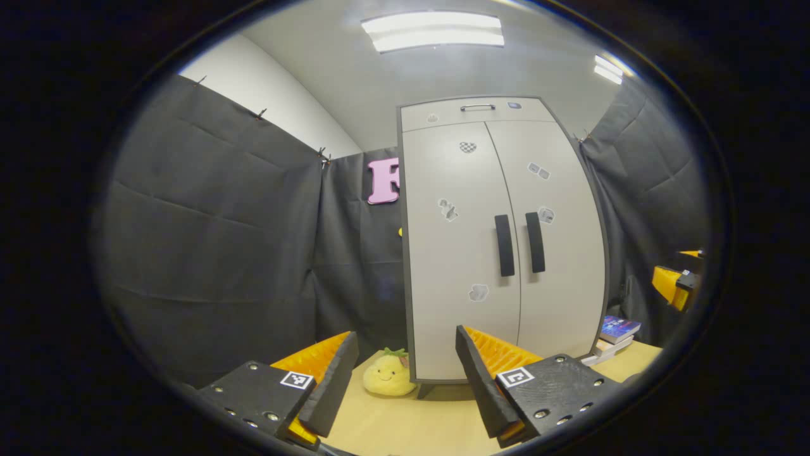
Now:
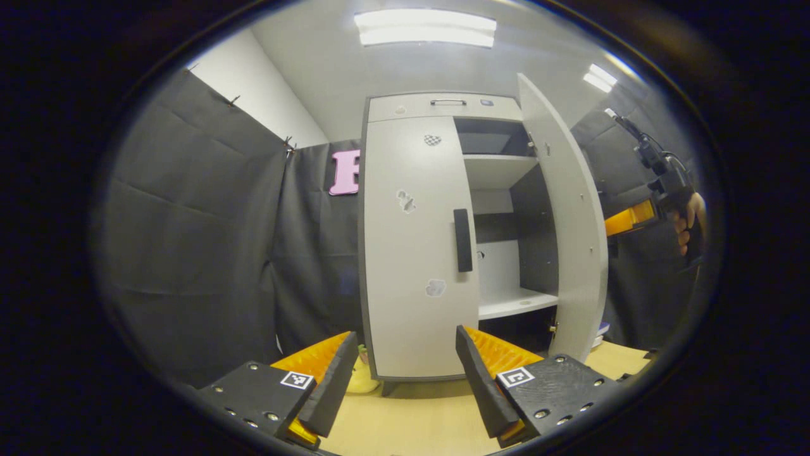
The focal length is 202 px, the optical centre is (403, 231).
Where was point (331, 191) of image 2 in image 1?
[370, 200]
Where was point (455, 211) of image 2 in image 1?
[496, 217]
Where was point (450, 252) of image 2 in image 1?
[493, 257]
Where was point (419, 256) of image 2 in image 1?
[462, 262]
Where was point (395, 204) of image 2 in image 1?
[437, 213]
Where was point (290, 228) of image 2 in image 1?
[331, 237]
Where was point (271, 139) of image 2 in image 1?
[304, 151]
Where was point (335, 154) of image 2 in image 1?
[371, 164]
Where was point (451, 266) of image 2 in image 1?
[494, 271]
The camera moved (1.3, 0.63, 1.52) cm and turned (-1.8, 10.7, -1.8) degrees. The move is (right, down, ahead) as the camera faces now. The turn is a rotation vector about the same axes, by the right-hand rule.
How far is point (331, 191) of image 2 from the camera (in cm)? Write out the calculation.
In image 1: (370, 200)
Lens distortion: too large to triangulate
Estimated depth ≈ 112.0 cm
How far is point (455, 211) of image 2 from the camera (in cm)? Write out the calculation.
In image 1: (496, 217)
Lens distortion: small
With the camera's turn undone = (496, 217) rotated by (1.8, -10.7, 1.8) degrees = (454, 214)
Shift in y = 214 − 211 = 3 px, too small to triangulate
Estimated depth ≈ 42.0 cm
